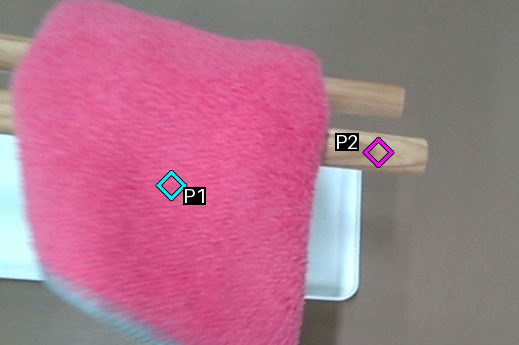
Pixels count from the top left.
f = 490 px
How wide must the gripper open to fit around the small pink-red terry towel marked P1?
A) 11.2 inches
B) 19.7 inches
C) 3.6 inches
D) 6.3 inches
C
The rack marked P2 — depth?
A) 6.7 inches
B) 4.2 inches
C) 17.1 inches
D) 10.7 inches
A
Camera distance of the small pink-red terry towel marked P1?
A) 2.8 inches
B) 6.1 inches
B
